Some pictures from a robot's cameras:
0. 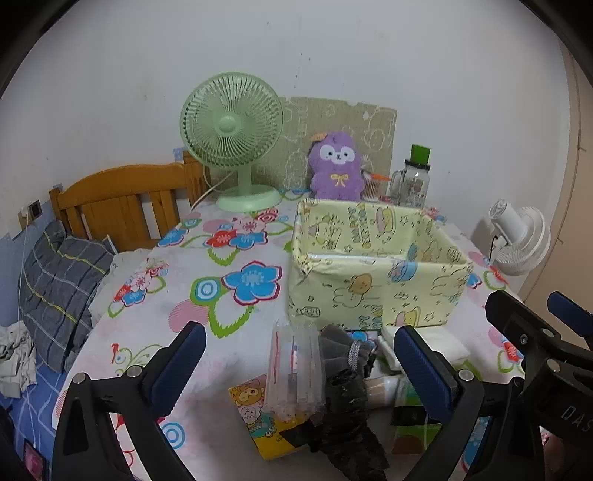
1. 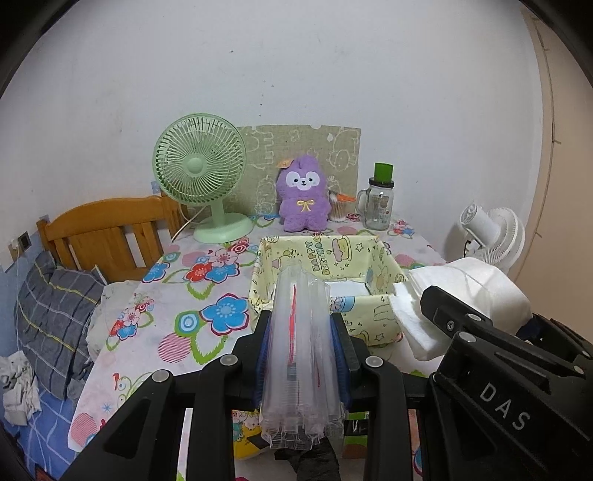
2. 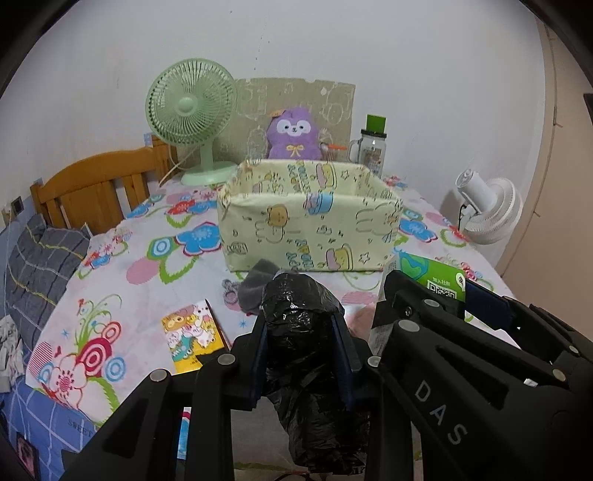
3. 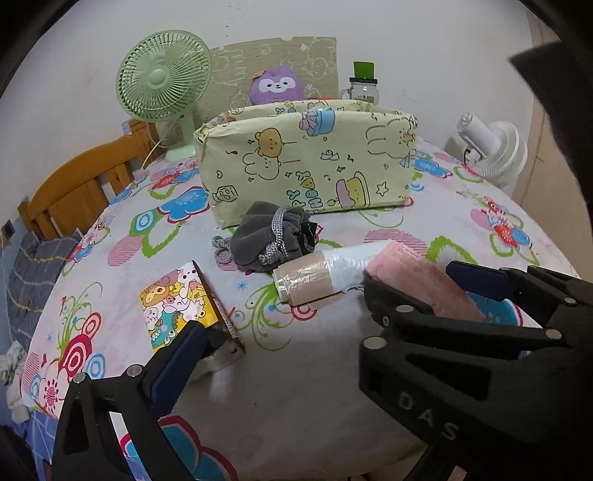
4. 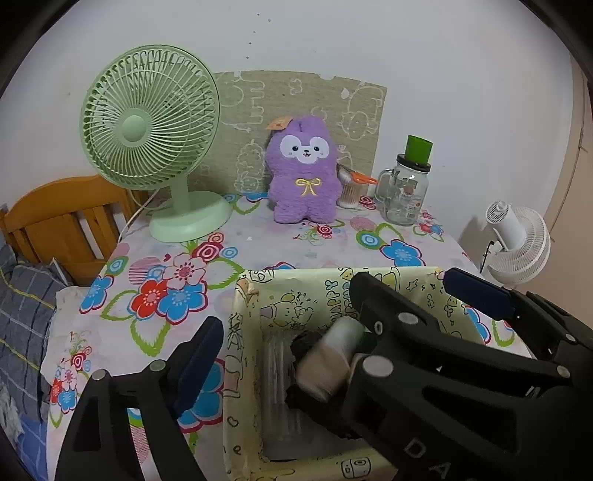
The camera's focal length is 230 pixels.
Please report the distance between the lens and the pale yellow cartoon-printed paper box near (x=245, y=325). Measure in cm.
15.4 centimetres
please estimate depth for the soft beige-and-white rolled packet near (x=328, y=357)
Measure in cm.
15.2 centimetres
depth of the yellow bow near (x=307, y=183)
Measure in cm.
38.2 centimetres
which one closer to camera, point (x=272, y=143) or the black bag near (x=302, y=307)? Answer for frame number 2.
the black bag near (x=302, y=307)
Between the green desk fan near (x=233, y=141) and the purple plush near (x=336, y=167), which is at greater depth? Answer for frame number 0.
the purple plush
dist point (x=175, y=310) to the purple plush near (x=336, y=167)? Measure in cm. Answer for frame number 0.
47.0 centimetres
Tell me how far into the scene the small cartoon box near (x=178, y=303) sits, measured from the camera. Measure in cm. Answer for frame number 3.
12.6 centimetres
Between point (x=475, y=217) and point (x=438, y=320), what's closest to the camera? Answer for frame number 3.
point (x=438, y=320)
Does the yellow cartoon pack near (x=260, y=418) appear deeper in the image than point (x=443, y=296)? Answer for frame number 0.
no
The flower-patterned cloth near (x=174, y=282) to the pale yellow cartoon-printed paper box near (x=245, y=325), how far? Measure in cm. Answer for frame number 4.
19.4 centimetres
